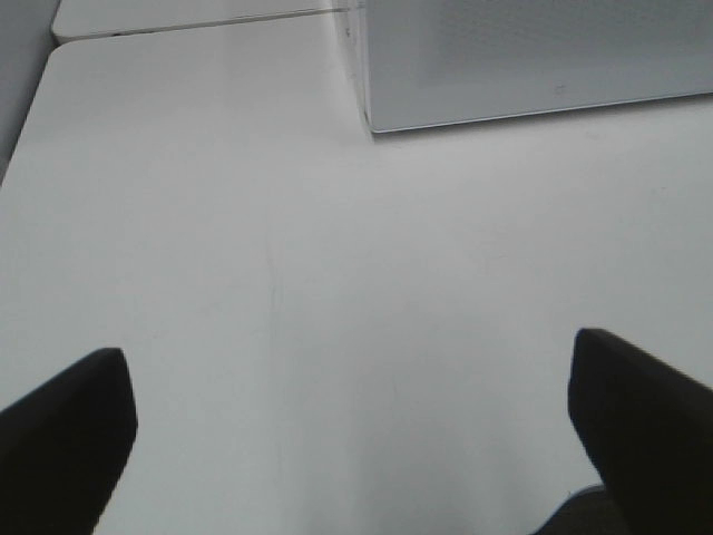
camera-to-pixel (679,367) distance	373 millimeters
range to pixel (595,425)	112 millimeters
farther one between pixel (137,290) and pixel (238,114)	pixel (238,114)
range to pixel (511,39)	451 millimeters
